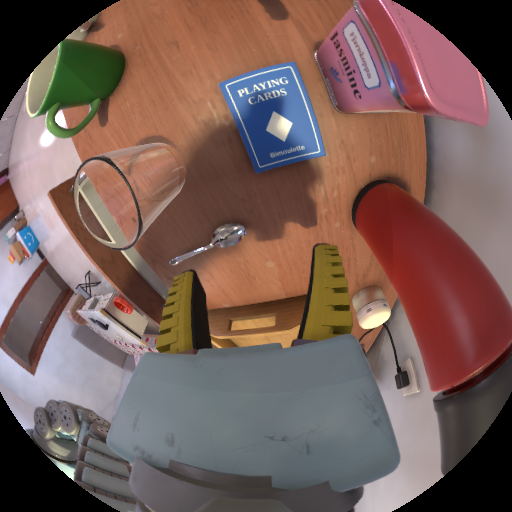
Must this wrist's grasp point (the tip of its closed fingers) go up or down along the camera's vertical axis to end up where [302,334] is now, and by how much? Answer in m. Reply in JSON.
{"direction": "down", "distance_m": 0.017}

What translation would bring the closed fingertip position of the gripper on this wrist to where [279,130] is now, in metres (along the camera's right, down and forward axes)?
(0.020, -0.118, -0.022)

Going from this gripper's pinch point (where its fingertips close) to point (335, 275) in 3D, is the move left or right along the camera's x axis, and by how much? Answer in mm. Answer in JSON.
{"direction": "right", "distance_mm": 44}

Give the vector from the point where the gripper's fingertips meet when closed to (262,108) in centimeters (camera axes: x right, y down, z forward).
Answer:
(0.6, -13.3, -3.4)

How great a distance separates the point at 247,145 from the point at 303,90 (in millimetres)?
70

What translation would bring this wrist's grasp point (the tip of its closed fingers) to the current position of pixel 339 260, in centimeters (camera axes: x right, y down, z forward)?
(5.2, -1.1, -4.1)

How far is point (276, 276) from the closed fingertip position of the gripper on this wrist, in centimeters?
12.0

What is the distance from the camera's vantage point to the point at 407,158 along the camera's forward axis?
0.124 meters

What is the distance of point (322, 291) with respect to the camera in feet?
0.261

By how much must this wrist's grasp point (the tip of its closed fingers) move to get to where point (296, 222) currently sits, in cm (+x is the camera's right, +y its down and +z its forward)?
(4.8, -5.3, 5.6)

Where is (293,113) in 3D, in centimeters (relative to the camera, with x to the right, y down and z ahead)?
(3.0, -11.6, 10.6)

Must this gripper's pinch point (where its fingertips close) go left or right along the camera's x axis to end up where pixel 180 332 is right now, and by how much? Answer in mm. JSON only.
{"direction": "left", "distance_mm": 36}

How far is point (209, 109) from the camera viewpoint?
11.9 cm

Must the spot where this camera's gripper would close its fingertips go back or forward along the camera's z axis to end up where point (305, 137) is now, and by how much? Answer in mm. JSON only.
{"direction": "back", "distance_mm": 20}

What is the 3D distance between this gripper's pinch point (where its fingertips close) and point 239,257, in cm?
9.8

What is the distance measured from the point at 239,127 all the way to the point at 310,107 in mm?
62

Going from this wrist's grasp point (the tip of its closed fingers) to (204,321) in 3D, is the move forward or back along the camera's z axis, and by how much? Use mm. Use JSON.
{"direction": "back", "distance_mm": 35}

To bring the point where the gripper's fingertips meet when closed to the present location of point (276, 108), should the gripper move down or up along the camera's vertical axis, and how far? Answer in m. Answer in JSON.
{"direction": "up", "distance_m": 0.133}

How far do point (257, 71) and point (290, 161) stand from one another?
0.287ft

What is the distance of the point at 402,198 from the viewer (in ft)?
0.358
